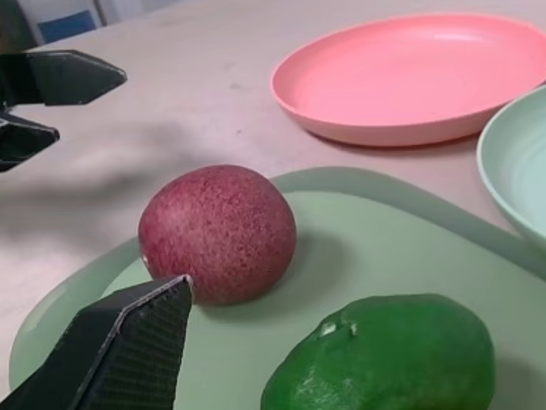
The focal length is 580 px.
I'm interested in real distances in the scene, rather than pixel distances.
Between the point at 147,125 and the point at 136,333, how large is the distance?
1.267ft

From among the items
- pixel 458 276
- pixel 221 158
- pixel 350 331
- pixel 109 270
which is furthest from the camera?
pixel 221 158

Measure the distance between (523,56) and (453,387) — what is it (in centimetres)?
29.5

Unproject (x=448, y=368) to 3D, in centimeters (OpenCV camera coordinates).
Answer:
(4.6, 4.3, 14.5)

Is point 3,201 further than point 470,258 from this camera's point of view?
Yes

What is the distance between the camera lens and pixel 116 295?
87mm

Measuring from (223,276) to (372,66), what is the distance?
0.26 metres

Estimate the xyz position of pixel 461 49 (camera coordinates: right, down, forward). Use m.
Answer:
(0.138, -0.114, 0.418)

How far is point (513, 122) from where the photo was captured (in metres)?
0.30

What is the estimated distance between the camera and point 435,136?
312 millimetres

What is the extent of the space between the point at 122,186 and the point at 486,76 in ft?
0.79

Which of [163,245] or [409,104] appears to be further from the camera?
[409,104]

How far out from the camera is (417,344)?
0.482ft

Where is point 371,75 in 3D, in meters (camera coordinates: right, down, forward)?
(0.071, -0.093, 0.419)

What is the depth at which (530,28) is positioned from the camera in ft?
1.24

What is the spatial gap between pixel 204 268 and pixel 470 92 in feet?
0.71

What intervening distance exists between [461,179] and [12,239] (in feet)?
0.84

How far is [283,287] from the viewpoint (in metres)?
0.24

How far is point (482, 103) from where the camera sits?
0.34m

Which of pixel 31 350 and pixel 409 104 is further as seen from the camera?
pixel 409 104

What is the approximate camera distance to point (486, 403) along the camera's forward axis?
15.1cm

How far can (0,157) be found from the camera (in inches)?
10.09

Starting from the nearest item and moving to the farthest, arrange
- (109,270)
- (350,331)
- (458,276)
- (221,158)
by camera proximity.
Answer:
(350,331)
(458,276)
(109,270)
(221,158)
